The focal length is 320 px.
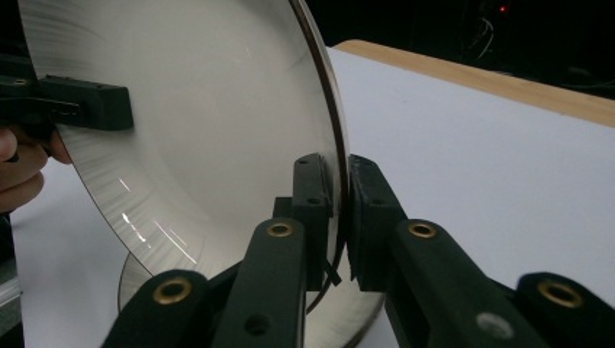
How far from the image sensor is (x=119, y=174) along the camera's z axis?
185 mm

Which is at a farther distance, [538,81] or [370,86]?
[538,81]

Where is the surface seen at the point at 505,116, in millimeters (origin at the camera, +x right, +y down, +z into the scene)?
(216, -62, 341)

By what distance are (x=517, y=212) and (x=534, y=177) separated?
0.159 feet

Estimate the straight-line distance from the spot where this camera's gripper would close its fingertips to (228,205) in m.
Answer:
0.073

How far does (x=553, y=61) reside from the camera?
4.396ft

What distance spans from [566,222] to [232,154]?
24.7cm

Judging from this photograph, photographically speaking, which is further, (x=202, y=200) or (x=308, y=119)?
(x=202, y=200)

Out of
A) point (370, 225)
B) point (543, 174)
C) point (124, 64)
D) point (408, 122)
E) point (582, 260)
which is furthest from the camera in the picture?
point (408, 122)

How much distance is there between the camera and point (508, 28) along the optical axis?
60.98 inches

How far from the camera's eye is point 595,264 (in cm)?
20.7

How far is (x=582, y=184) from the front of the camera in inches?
10.12

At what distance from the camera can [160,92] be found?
163 millimetres

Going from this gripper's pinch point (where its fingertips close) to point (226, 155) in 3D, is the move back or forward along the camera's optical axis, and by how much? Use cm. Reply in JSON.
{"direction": "forward", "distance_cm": 4.2}

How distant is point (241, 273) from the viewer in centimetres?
5.7

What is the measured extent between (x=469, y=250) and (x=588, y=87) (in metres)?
1.621

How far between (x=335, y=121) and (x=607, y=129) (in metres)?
0.360

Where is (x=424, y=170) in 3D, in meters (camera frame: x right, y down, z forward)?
(0.110, -0.003, 0.296)

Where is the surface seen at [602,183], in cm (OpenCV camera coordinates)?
(24.2, 0.8, 25.6)

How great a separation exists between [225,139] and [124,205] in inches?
3.35

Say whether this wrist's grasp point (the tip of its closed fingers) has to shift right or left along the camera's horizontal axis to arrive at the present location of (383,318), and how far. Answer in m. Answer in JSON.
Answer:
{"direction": "right", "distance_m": 0.040}

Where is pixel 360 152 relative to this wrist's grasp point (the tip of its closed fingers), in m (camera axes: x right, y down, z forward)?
(0.046, -0.028, 0.214)

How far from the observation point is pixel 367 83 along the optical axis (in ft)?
1.445

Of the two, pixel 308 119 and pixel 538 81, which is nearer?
pixel 308 119

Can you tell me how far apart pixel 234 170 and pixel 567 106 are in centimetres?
40.5

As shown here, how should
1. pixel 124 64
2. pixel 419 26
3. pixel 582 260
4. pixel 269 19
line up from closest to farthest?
pixel 269 19 → pixel 124 64 → pixel 582 260 → pixel 419 26

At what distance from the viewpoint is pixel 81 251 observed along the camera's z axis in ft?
0.883
